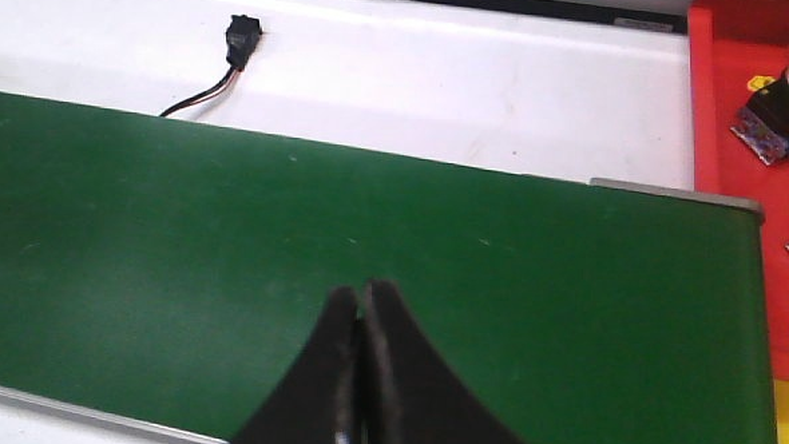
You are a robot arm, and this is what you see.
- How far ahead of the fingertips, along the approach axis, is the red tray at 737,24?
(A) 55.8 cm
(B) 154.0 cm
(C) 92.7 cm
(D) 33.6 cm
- D
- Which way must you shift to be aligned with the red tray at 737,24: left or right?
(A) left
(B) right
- B
